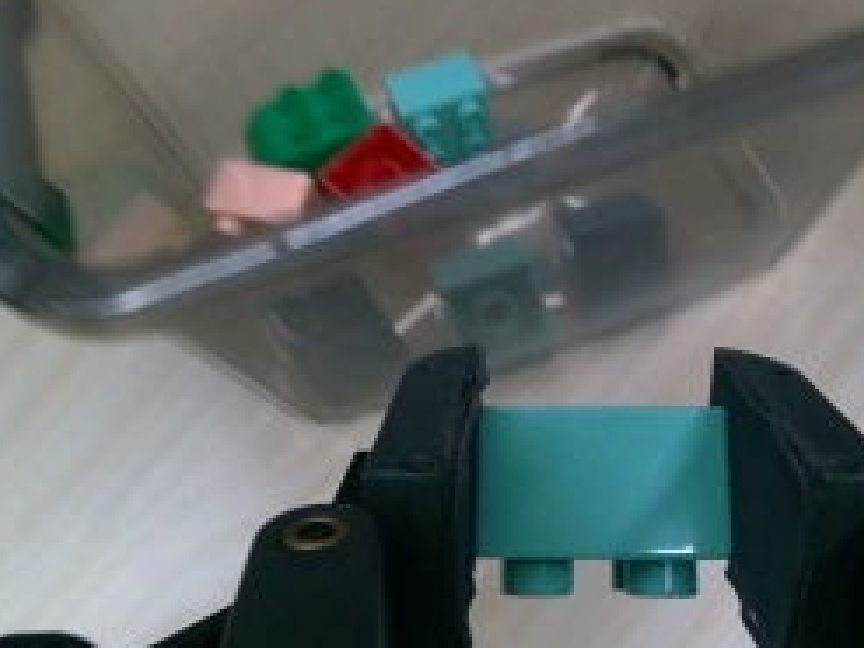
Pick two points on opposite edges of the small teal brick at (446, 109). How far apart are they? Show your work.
Real size ~ 3.1 cm
Edge pixels: (405, 123), (488, 96)
Apparent size = sqrt((488 - 405)**2 + (123 - 96)**2) = 87 px
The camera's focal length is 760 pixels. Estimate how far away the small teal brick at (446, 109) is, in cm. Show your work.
Depth = focal length * real size / apparent size = 760 * 3.1 / 87 = 27.1 cm
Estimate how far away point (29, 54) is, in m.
0.176
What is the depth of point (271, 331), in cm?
17.1
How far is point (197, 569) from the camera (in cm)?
24.1
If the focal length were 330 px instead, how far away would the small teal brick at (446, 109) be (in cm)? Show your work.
Depth = focal length * real size / apparent size = 330 * 3.1 / 87 = 11.8 cm
